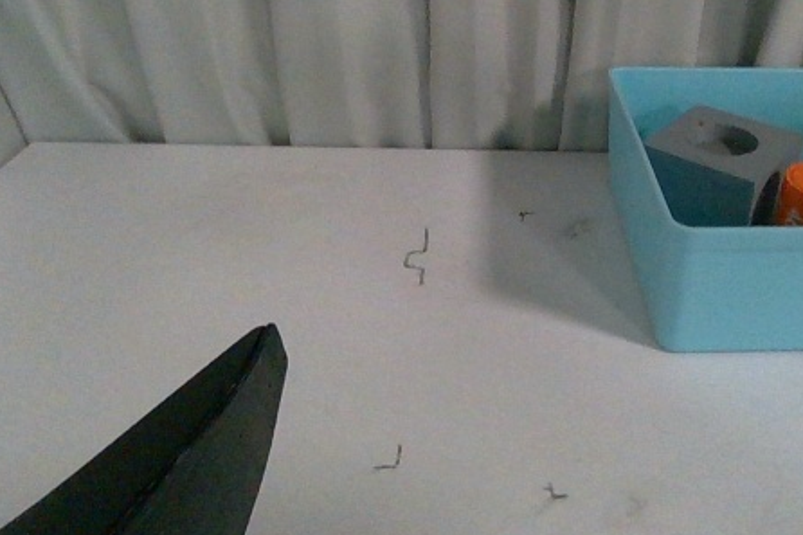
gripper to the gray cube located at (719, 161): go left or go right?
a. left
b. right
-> b. right
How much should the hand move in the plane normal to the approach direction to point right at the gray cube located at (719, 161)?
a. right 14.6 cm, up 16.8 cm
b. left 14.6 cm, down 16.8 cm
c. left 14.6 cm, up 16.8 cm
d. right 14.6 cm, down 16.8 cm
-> d. right 14.6 cm, down 16.8 cm
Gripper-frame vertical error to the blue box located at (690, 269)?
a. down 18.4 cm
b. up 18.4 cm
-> a. down 18.4 cm
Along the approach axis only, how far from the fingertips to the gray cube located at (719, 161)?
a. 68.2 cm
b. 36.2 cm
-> b. 36.2 cm
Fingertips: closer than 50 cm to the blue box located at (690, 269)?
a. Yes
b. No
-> a. Yes
